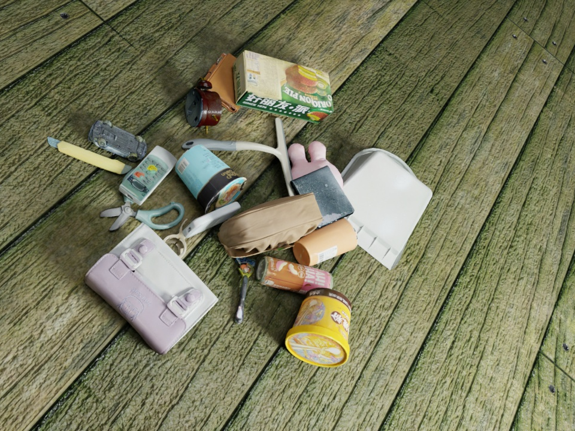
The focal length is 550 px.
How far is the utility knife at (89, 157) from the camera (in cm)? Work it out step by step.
Edges: (47, 142), (128, 171)
Real size across the line of sight ≈ 17.1 cm
Size in the image = √((128 - 47)² + (171 - 142)²) = 86 px
Depth = focal length · real size / size in the image = 550 · 17.1 / 86 = 109.4 cm
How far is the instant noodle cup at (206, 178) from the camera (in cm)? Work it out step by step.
Edges: (179, 157), (234, 201)
Real size across the line of sight ≈ 14.2 cm
Size in the image = √((234 - 179)² + (201 - 157)²) = 70 px
Depth = focal length · real size / size in the image = 550 · 14.2 / 70 = 111.6 cm
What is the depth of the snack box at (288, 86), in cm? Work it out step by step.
Edges: (232, 73), (332, 99)
Real size across the line of sight ≈ 24.1 cm
Size in the image = √((332 - 232)² + (99 - 73)²) = 103 px
Depth = focal length · real size / size in the image = 550 · 24.1 / 103 = 128.7 cm
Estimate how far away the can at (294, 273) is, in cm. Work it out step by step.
Edges: (257, 268), (332, 287)
Real size across the line of sight ≈ 15.6 cm
Size in the image = √((332 - 257)² + (287 - 268)²) = 77 px
Depth = focal length · real size / size in the image = 550 · 15.6 / 77 = 111.4 cm
